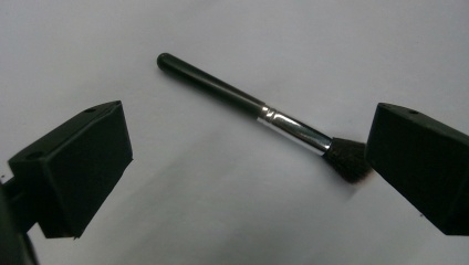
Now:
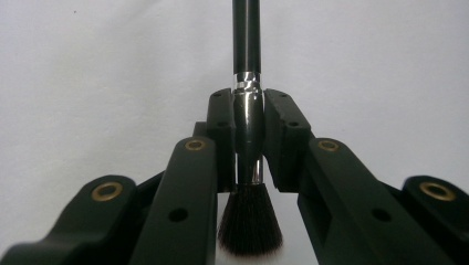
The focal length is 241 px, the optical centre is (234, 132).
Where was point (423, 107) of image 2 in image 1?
out of view
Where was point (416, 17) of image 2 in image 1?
out of view
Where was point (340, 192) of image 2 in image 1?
on the gripper
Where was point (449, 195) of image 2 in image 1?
on the gripper
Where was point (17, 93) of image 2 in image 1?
[102, 68]
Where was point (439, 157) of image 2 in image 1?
out of view
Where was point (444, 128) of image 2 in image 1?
out of view
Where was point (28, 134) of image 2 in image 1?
hidden
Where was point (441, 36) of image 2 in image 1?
out of view
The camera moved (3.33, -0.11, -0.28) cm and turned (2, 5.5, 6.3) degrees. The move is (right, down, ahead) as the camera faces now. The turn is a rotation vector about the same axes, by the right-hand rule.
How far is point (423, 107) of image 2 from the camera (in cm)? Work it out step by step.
Match in image 1: out of view, so can't triangulate
Depth by eye ≈ 18.6 cm
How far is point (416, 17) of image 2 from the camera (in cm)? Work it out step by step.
Match in image 1: out of view, so can't triangulate
Depth by eye ≈ 20.7 cm
